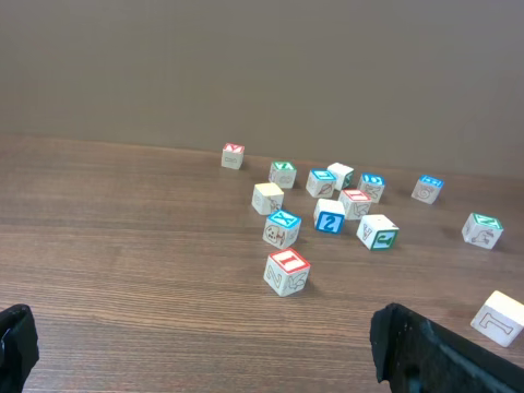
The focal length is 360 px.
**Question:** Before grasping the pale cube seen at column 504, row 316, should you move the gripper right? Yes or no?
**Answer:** Yes.

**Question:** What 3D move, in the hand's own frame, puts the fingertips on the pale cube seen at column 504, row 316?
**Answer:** 25.7 cm right, 15.4 cm down and 15.9 cm forward.

